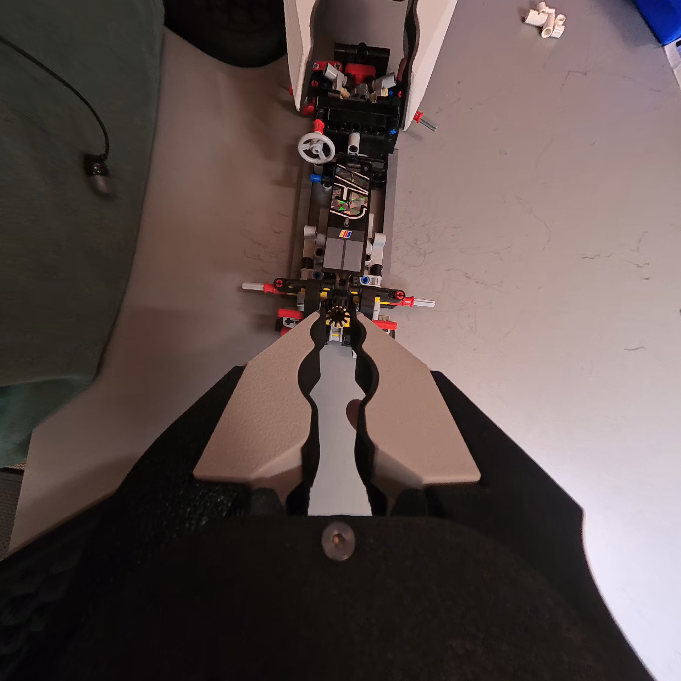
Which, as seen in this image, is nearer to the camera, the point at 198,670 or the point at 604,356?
the point at 198,670

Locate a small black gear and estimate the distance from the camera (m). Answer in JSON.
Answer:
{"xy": [337, 315], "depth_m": 0.163}

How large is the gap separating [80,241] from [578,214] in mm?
363

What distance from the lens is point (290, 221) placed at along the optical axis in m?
0.223

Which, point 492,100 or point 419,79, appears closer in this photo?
point 419,79

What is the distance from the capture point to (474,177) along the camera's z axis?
235mm

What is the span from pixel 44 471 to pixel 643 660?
1.401 ft

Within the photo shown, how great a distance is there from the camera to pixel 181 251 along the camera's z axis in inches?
8.52

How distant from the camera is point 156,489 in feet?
0.199

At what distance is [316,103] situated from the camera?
0.182m

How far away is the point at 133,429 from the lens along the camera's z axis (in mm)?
199

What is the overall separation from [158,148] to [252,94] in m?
0.087

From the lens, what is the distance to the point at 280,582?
4.5 cm

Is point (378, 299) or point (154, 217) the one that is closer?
point (378, 299)

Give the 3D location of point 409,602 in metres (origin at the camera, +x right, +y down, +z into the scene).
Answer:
(0.010, 0.039, 0.043)

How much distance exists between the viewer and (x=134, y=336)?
8.15 inches

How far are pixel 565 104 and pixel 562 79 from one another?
24 millimetres

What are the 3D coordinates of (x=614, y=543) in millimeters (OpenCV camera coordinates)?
(195, 145, 204)
